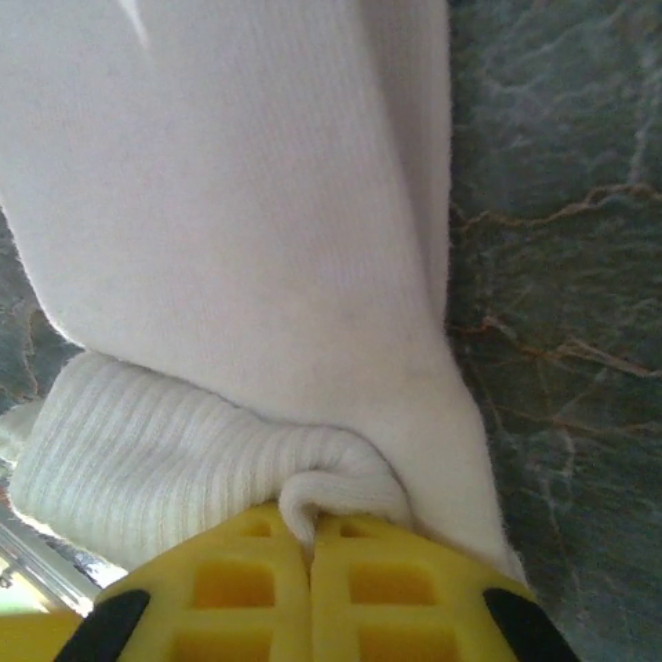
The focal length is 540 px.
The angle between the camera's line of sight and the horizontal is 45 deg.
